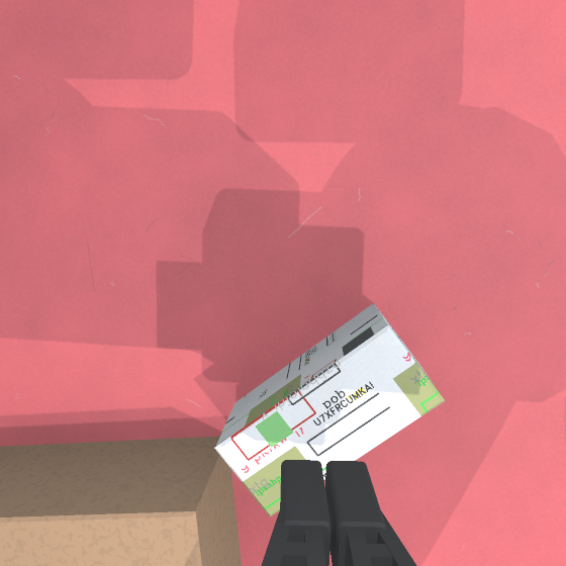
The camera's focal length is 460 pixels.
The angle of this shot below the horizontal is 81 degrees.
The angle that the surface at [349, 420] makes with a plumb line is 90 degrees.
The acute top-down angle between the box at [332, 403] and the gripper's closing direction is 39 degrees.
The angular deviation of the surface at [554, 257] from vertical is 90 degrees.
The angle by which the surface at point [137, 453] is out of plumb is 0 degrees.
